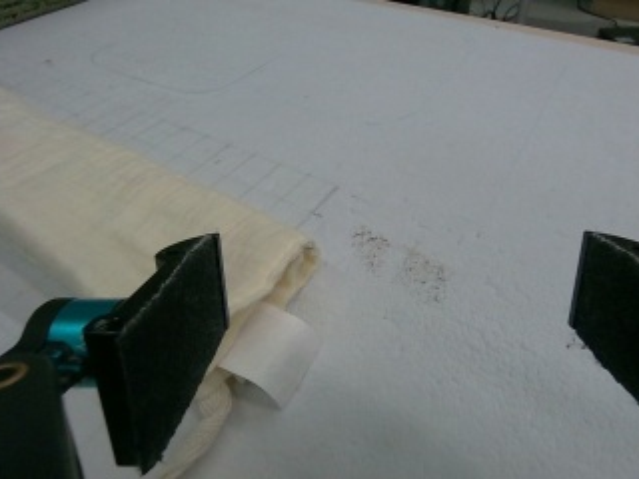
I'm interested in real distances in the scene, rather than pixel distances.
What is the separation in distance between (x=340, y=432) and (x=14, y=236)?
0.535 ft

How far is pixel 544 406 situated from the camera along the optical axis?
14.2 centimetres

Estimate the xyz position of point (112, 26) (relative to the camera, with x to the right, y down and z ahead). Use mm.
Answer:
(-192, -199, 419)

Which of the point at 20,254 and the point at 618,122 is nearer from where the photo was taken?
the point at 20,254

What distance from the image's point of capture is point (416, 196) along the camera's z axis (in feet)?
0.726

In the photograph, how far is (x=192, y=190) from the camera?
202 mm

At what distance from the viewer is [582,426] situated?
0.136 metres

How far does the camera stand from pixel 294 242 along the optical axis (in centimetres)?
17.6

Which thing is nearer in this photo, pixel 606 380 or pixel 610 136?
pixel 606 380

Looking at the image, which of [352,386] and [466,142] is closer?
[352,386]

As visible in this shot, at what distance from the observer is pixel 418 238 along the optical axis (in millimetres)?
201

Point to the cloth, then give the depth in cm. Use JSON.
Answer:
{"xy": [80, 200], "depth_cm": 20.5}

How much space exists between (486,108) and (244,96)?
0.165 meters

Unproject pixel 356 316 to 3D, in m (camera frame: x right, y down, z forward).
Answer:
(0.015, 0.031, 0.174)

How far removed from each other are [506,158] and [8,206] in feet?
0.818

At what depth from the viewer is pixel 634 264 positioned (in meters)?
0.076

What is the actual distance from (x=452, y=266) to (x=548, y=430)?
0.074 metres

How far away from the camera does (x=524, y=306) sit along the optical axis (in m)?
0.170
